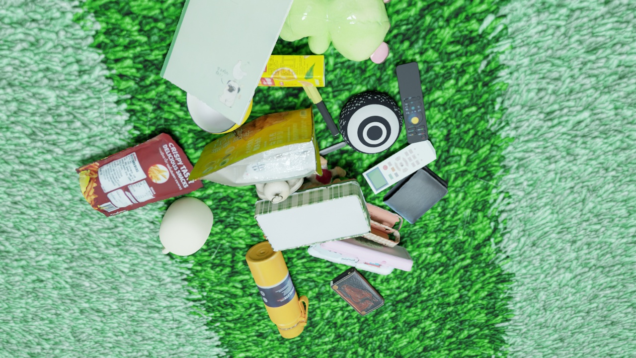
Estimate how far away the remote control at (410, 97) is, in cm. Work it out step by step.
Edge pixels: (406, 63), (419, 142)
Physical size across the line of sight ≈ 14.7 cm
Apparent size = √((419 − 406)² + (142 − 63)²) = 80 px
Focal length ≈ 460 px
Distance = focal length × physical size ÷ apparent size = 460 × 14.7 ÷ 80 = 84.5 cm
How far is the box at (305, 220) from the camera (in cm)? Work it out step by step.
Edge pixels: (258, 226), (366, 205)
Physical size across the line of sight ≈ 20.7 cm
Apparent size = √((366 − 258)² + (226 − 205)²) = 110 px
Distance = focal length × physical size ÷ apparent size = 460 × 20.7 ÷ 110 = 86.6 cm
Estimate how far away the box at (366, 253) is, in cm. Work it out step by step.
Edge pixels: (310, 246), (411, 269)
Physical size across the line of sight ≈ 22.1 cm
Apparent size = √((411 − 310)² + (269 − 246)²) = 104 px
Distance = focal length × physical size ÷ apparent size = 460 × 22.1 ÷ 104 = 97.8 cm
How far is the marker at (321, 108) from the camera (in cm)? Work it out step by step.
Edge pixels: (306, 82), (336, 135)
Physical size across the line of sight ≈ 11.3 cm
Apparent size = √((336 − 306)² + (135 − 82)²) = 61 px
Distance = focal length × physical size ÷ apparent size = 460 × 11.3 ÷ 61 = 85.2 cm
